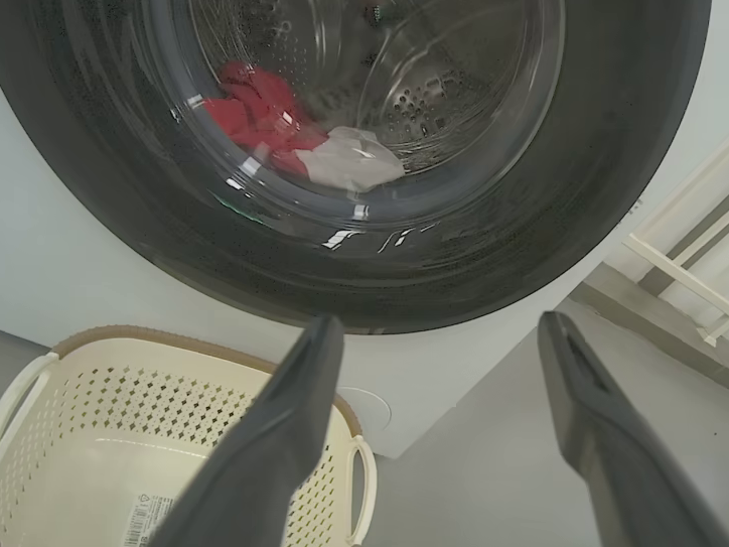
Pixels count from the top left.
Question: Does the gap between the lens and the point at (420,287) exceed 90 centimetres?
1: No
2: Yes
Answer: 1

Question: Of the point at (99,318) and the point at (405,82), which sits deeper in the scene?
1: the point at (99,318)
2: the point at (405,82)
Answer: 1

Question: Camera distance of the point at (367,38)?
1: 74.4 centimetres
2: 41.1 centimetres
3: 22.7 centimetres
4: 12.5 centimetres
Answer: 2

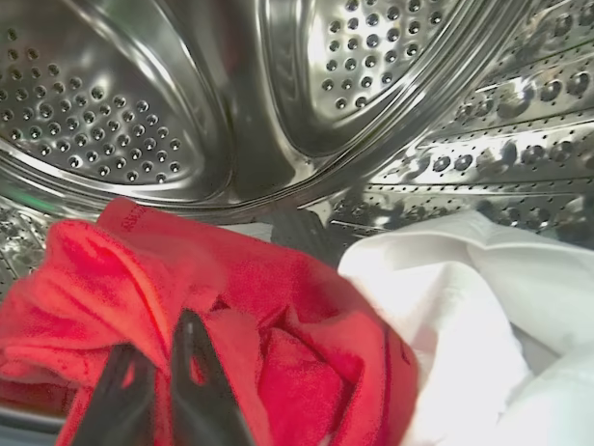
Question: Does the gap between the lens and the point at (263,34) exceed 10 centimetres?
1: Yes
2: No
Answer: 1

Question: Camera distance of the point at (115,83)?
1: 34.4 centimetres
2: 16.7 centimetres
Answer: 1

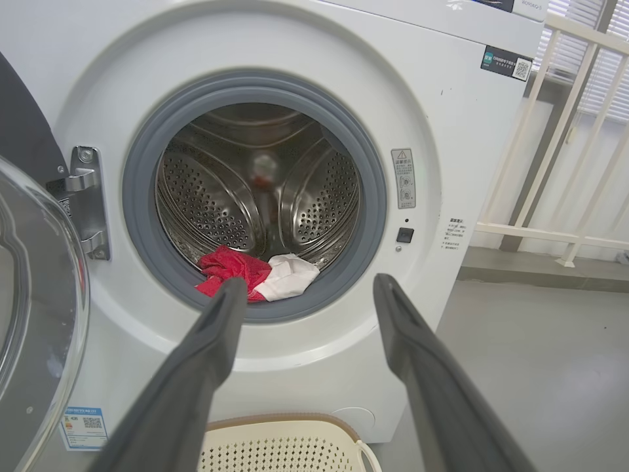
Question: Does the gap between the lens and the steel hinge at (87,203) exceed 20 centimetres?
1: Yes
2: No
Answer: 1

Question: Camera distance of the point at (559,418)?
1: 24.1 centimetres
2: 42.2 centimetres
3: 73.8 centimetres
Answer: 3

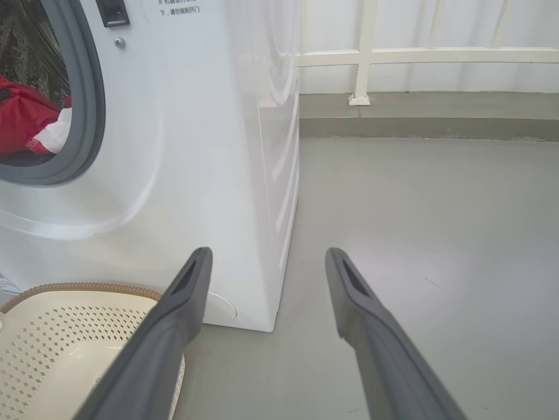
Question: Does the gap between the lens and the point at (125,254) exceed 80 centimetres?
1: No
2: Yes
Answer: 1

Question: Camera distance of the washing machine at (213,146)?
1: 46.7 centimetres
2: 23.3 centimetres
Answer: 2

